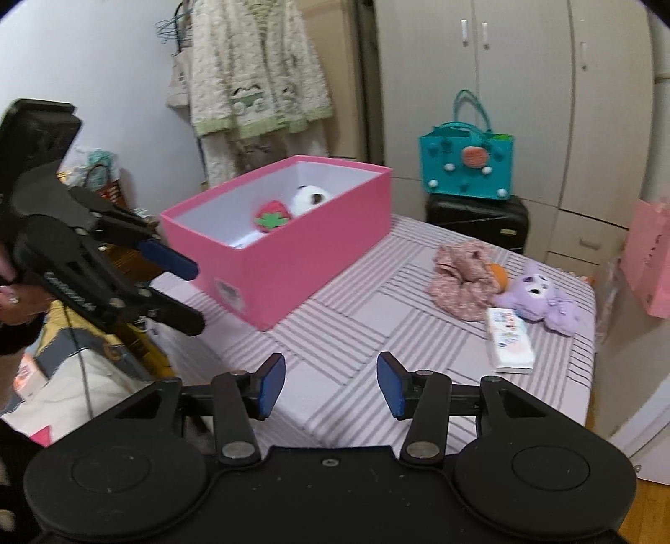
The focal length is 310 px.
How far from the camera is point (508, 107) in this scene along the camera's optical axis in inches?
31.05

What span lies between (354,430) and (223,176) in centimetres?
103.1

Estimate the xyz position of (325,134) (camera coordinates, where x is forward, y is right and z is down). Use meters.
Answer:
(1.295, -0.014, -0.711)

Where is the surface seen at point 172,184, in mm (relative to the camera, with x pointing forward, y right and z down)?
(1410, -812, -554)

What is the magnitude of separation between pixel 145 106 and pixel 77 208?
1.438 metres

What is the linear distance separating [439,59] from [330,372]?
1.069 meters

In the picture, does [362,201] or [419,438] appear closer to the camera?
[419,438]

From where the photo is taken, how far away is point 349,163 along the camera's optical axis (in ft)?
1.588

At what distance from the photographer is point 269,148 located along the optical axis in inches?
55.23

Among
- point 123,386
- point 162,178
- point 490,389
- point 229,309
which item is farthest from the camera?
point 162,178

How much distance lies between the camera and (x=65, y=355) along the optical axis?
611 mm

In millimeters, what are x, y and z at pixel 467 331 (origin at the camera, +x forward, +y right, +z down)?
(322, 154, 45)

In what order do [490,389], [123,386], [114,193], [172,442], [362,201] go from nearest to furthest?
1. [172,442]
2. [490,389]
3. [362,201]
4. [123,386]
5. [114,193]

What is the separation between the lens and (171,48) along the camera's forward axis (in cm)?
104.3

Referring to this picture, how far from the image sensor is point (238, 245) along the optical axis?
1.654 ft

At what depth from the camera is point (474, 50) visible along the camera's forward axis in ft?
2.361

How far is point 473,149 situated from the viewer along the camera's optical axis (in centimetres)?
78.0

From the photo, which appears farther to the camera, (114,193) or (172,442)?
(114,193)

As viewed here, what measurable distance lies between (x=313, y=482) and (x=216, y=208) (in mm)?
471

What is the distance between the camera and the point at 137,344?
1.120m

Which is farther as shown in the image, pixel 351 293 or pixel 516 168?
pixel 516 168

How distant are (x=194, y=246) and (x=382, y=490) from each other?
13.74 inches

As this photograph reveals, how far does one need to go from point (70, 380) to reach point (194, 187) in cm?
126.0
